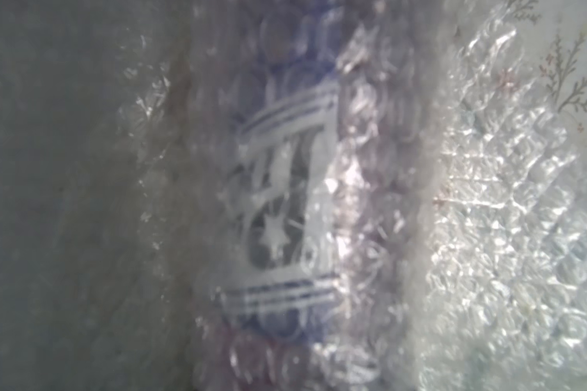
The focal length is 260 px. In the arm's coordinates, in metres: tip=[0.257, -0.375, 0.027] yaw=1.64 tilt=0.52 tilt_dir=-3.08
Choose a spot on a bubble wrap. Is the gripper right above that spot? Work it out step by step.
Bubble wrap: pixel (545, 306)
Spot straight below the gripper: (302, 353)
Offset right in the picture ≈ 0.104 m
Offset up in the picture ≈ 0.017 m
Picture right, in the arm's axes = (cos(yaw), sin(yaw)) = (cos(1.64), sin(1.64)) = (-0.069, 0.998)
Picture up, in the arm's axes = (-sin(yaw), cos(yaw)) = (-0.998, -0.069)
Move = offset right · picture right + offset up · picture up = 0.104 · (-0.069, 0.998) + 0.017 · (-0.998, -0.069) = (-0.024, 0.103) m
Target = tip + move = (0.257, -0.375) + (-0.024, 0.103) = (0.233, -0.272) m
Length of the move = √((-0.024)² + 0.103²) = 0.106 m
Lined up (within 0.02 m)? 0.106 ≥ 0.02, so no
